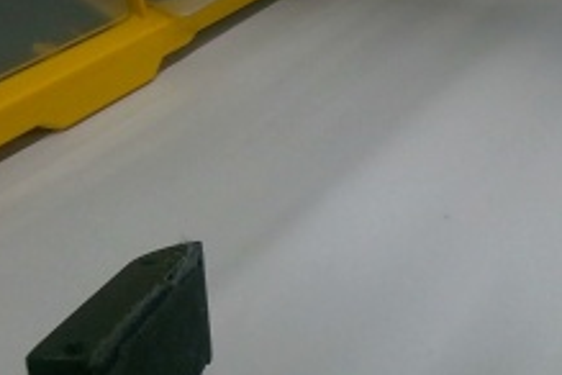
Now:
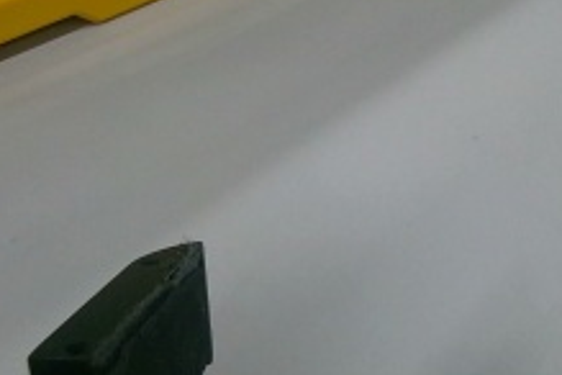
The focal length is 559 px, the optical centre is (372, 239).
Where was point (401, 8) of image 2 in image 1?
[364, 83]
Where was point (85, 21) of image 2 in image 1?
[49, 130]
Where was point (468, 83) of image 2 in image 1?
[437, 156]
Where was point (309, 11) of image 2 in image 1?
[273, 95]
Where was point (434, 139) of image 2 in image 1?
[409, 220]
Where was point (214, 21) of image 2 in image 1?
[179, 116]
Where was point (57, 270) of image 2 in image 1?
out of view
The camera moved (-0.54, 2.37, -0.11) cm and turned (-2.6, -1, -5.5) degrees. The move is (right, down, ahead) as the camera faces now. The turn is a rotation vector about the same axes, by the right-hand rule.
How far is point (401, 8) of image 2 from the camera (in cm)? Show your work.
In image 1: (364, 83)
Lens distortion: small
With the camera's turn undone = (364, 83) rotated by (2.6, 1, 5.5) degrees = (390, 56)
Disparity in y = 56 - 8 = 48 px
Pixels from centre = 56 - 239 = -183 px
Depth = (focal length * move down - pixels from centre * move ahead) / disparity = (559 * 2.37 - (-183) * (-0.11)) / 48 = (1324.83 - 20.13) / 48 = 1304.7 / 48 = 27.2 cm
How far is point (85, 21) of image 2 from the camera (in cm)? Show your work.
In image 1: (49, 130)
Lens distortion: small
With the camera's turn undone = (49, 130) rotated by (2.6, 1, 5.5) degrees = (71, 74)
Disparity in y = 74 - 21 = 53 px
Pixels from centre = 74 - 239 = -165 px
Depth = (focal length * move down - pixels from centre * move ahead) / disparity = (559 * 2.37 - (-165) * (-0.11)) / 53 = (1324.83 - 18.15) / 53 = 1306.68 / 53 = 24.7 cm
